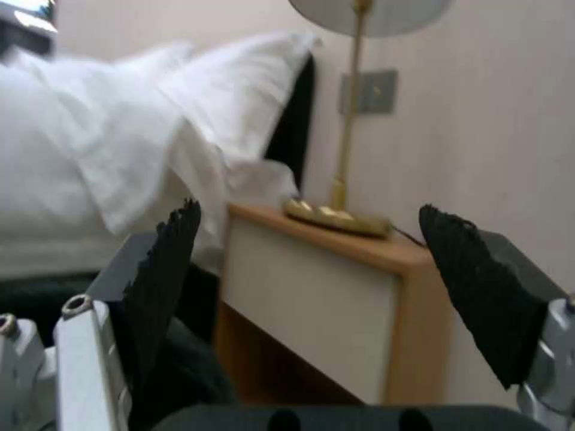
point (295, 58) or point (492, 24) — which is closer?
point (492, 24)

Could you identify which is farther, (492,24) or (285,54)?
(285,54)

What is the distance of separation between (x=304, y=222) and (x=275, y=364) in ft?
1.256

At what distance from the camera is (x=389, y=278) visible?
15.09 inches

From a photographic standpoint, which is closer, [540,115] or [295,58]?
[540,115]

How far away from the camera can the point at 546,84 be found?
59.8 cm

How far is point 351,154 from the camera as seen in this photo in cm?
87.9

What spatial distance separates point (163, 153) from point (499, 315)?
0.455 m

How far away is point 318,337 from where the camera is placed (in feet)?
1.491

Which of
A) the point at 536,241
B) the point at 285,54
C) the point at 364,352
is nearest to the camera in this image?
the point at 364,352

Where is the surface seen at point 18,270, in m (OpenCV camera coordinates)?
(-0.385, 0.058, 0.413)

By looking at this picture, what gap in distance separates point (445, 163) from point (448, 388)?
40.2 centimetres

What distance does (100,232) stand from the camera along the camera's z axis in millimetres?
463

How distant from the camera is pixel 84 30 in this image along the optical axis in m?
2.152

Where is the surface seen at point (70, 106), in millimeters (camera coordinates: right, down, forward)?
(-346, -131, 458)

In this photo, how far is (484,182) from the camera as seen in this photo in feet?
2.159

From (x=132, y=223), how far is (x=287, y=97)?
0.610 metres

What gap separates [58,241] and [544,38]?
37.24 inches

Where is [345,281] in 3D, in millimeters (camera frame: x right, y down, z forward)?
(83, 72, 425)

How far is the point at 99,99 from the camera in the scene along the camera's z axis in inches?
18.58

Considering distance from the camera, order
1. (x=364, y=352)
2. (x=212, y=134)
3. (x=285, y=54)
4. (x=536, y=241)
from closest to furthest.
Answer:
(x=364, y=352) < (x=536, y=241) < (x=212, y=134) < (x=285, y=54)

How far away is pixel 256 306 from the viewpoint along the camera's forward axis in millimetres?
549

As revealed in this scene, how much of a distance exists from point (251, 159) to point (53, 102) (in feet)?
1.338
